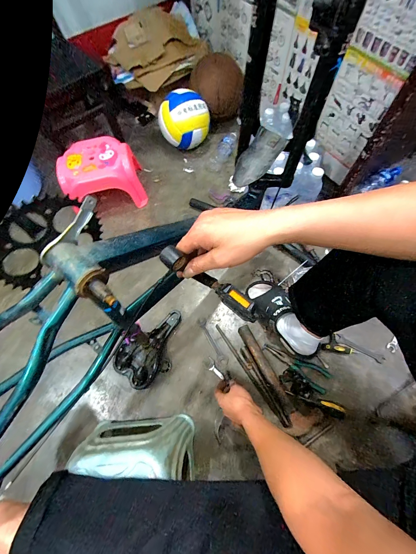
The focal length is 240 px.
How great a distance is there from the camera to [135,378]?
71.6 cm

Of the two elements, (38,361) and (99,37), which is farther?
(99,37)

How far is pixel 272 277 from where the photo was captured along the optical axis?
0.833m

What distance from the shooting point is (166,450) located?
50.2cm

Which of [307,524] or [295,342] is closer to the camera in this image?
[307,524]

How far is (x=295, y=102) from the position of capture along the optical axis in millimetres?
831

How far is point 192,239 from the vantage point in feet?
0.988

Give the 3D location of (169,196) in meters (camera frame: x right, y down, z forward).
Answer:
(-0.159, -0.334, 1.000)

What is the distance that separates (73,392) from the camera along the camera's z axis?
42.6cm

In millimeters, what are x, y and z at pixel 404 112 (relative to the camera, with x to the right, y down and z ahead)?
(494, -413, 610)

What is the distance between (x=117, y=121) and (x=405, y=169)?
1232mm

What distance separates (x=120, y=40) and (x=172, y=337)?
1245 mm

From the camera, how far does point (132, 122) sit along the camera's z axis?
1.126 meters

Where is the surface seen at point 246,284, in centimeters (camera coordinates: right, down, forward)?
(13.5, 2.6, 84.7)

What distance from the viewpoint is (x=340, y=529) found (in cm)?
23.8

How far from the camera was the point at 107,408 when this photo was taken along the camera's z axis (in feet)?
2.314

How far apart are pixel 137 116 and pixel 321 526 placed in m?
1.418

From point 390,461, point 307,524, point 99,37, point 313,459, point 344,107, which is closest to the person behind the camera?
point 307,524

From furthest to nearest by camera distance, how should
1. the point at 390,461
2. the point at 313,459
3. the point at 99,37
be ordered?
the point at 99,37
the point at 390,461
the point at 313,459

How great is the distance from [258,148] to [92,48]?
98.3 centimetres

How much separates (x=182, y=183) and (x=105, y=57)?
639 millimetres

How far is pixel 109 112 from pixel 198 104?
443 millimetres

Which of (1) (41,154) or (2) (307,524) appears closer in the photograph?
(2) (307,524)
